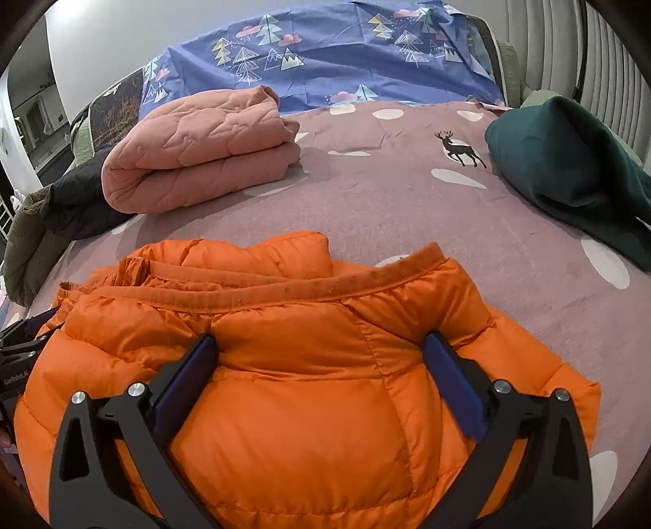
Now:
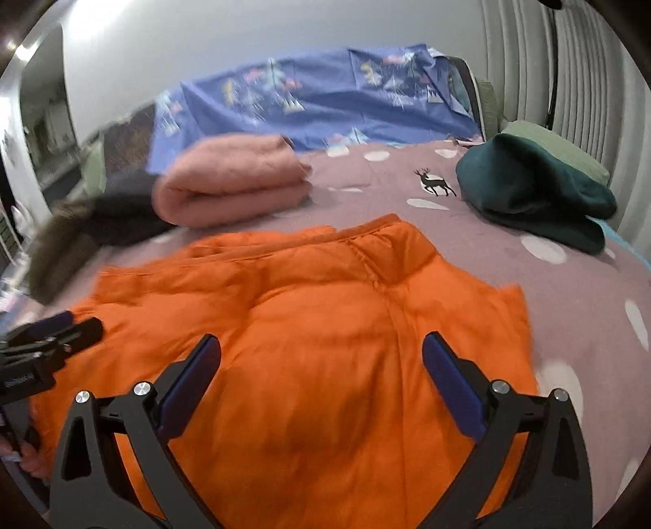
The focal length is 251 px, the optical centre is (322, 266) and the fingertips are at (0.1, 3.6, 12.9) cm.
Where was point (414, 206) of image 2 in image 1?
[443, 181]
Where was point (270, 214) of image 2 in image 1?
[243, 191]
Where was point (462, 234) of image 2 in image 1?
[511, 234]
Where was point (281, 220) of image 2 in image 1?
[258, 201]
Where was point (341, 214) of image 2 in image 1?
[341, 193]
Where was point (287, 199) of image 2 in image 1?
[268, 168]
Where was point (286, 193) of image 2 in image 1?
[266, 161]
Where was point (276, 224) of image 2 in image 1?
[250, 210]
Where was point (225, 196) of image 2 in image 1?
[183, 170]
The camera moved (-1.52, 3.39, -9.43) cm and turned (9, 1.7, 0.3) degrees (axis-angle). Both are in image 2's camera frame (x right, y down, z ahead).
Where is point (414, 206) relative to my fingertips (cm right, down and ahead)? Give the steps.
Same point in image 1: (443, 181)
Lens distortion: too large to triangulate
Estimated depth: about 33.0 cm
Right of the camera: about 13.0 cm
Down from the camera: about -8.4 cm
From the fingertips = (right, down, depth) - fingertips = (13.0, -8.4, 33.0) - (0.1, 3.6, 12.9) = (12.9, -12.0, 20.1) cm
Between the fingers? no
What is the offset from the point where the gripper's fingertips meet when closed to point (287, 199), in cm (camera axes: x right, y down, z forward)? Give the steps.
Same point in image 1: (268, 168)
Lens distortion: too large to triangulate
Estimated depth: about 33.4 cm
Right of the camera: about -4.8 cm
Down from the camera: about -9.3 cm
From the fingertips = (right, down, depth) - fingertips = (-4.8, -9.3, 33.4) - (0.1, 3.6, 12.9) = (-4.9, -12.9, 20.5) cm
Between the fingers? no
